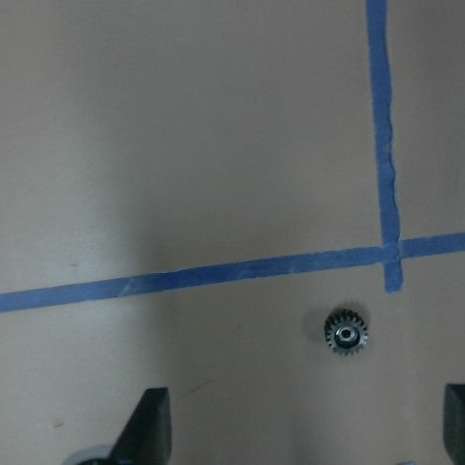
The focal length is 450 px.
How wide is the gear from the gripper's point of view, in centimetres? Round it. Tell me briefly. Just about 2 cm.
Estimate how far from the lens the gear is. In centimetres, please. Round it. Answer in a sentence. It's roughly 23 cm from the lens.
